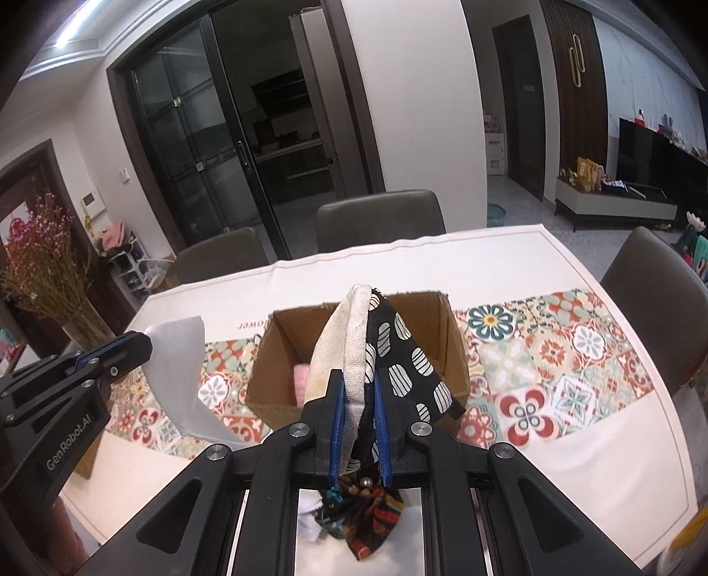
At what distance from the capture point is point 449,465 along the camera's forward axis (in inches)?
2.43

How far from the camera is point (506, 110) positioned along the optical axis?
2433mm

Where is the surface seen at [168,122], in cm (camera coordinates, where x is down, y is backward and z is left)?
(-120.1, -116.3, 124.7)

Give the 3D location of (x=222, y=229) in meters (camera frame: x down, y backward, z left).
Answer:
(-0.548, -1.740, 0.974)

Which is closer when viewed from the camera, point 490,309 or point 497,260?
point 490,309

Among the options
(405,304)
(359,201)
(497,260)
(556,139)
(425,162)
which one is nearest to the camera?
(405,304)

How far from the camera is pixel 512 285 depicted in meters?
0.528

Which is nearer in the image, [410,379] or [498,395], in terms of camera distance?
[410,379]

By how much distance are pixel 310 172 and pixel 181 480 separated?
3.649 metres

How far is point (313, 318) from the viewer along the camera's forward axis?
0.374 m

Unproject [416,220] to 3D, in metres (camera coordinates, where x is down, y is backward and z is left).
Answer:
(-0.245, -0.753, -0.169)

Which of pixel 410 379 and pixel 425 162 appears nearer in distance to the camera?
pixel 410 379

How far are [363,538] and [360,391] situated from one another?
0.873 ft

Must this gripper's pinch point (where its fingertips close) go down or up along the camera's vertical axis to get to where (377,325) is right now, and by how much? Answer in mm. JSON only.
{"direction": "up", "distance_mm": 26}

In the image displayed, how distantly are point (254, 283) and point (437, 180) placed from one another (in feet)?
3.828

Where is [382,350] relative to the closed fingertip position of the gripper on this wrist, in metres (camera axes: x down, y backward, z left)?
(-0.013, -0.014, -0.012)

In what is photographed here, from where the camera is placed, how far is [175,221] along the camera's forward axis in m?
1.648

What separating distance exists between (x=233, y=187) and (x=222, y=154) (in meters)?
0.246

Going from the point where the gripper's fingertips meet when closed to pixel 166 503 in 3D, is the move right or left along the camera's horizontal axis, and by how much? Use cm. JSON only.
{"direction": "left", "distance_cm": 5.0}

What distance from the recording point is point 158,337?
0.481ft

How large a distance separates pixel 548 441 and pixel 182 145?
214.2cm

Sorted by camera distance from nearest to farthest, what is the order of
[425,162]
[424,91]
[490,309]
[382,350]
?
[382,350]
[490,309]
[424,91]
[425,162]

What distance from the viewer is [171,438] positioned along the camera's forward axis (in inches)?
15.97

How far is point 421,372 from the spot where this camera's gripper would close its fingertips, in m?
0.042

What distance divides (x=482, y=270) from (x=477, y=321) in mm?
164

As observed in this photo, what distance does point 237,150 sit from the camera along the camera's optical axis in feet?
4.383

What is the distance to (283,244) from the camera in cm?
179.5
